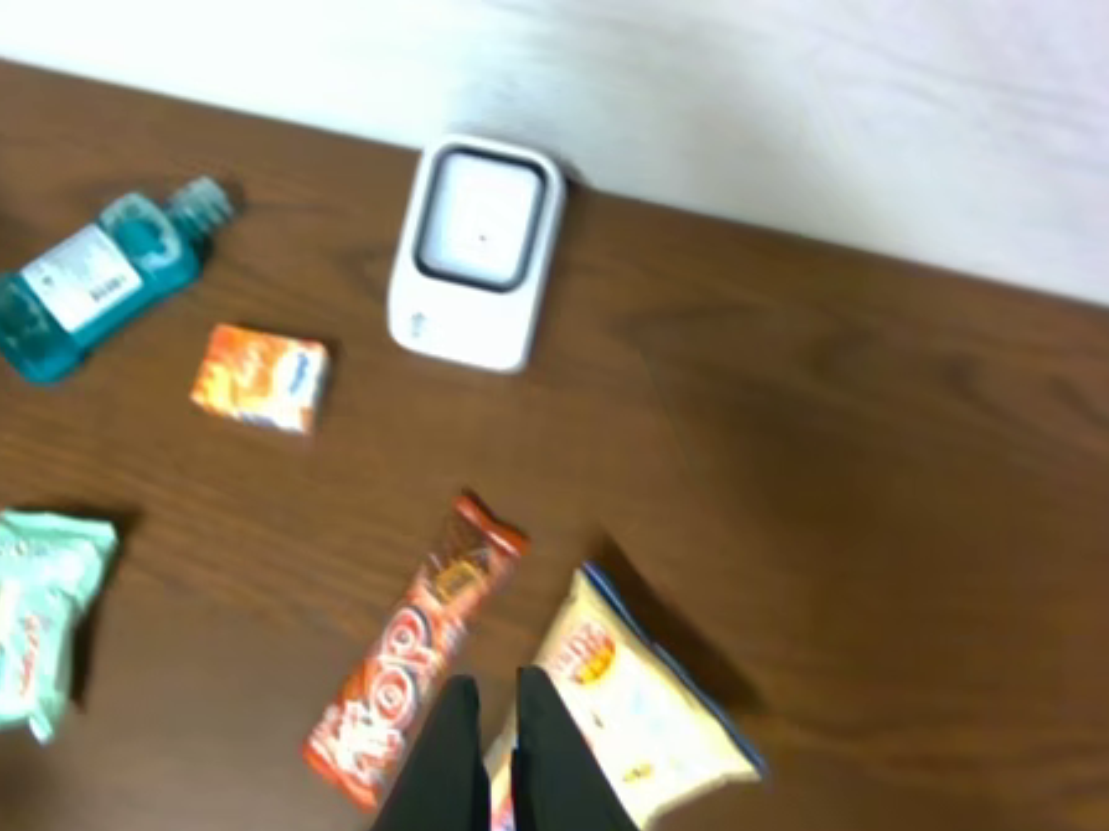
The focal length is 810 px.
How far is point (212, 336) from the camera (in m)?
0.52
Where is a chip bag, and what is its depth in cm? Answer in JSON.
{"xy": [48, 549], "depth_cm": 46.3}
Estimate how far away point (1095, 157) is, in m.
0.46
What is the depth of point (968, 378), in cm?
55.2
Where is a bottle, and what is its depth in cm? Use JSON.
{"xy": [53, 308], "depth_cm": 51.1}
